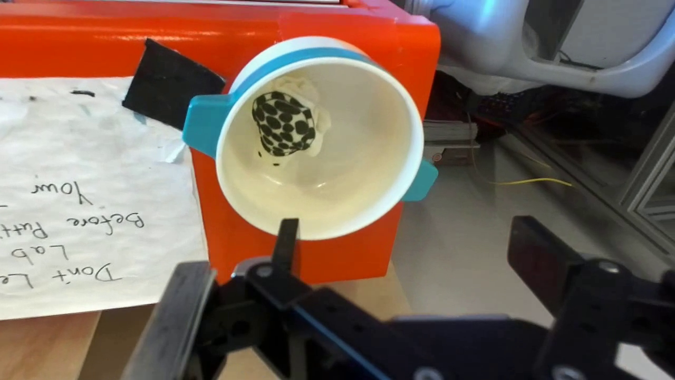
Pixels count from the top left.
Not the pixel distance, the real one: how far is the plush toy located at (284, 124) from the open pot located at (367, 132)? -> 0.063 m
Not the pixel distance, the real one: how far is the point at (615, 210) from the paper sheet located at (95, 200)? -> 1.048 m
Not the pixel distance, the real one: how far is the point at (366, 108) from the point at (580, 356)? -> 0.205 m
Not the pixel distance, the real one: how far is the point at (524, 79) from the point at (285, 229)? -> 0.446 m
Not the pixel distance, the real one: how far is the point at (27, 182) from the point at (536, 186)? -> 1.128 m
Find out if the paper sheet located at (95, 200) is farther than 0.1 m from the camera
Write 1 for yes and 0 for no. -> 1
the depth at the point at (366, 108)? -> 0.258 m
